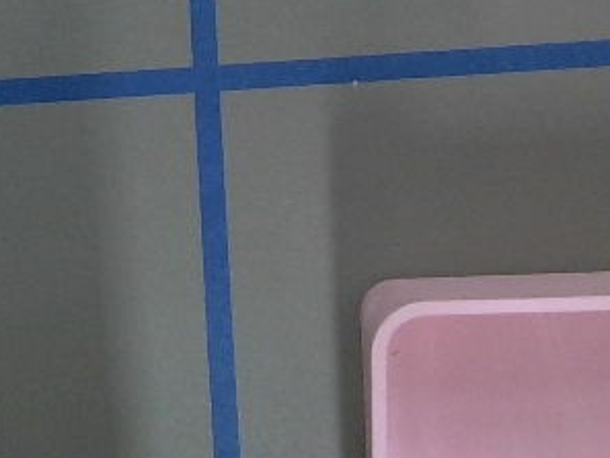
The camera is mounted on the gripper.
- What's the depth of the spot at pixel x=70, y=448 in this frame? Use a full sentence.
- The spot at pixel x=70, y=448 sits 0.371m from the camera.
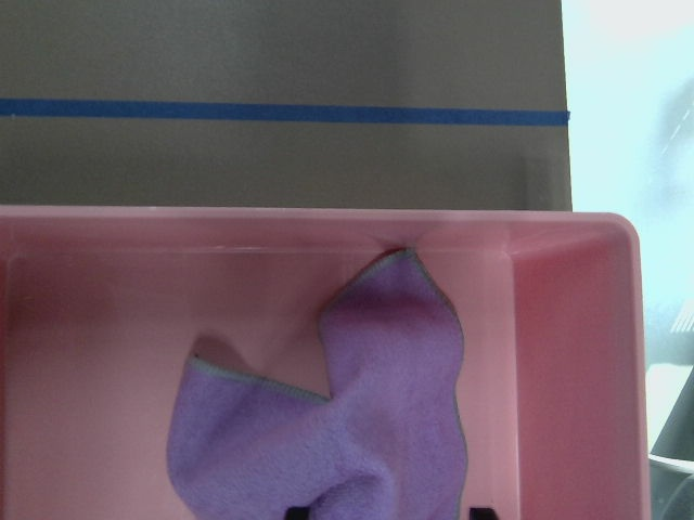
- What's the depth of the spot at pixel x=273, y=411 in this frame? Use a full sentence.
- The spot at pixel x=273, y=411 sits 0.289m from the camera.
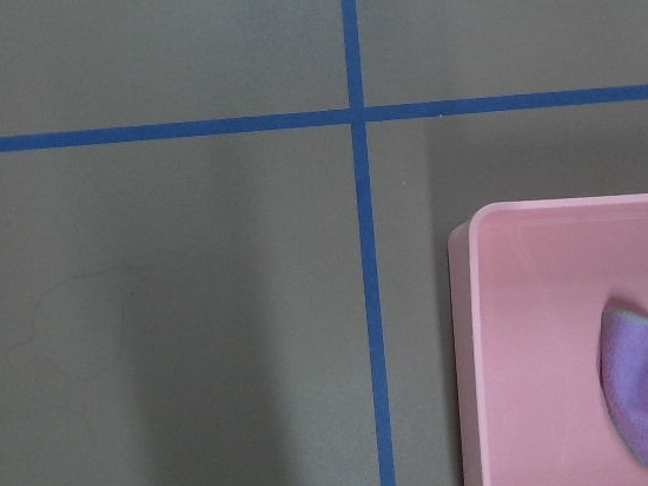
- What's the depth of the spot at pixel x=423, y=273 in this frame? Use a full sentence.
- The spot at pixel x=423, y=273 sits 0.370m from the camera.
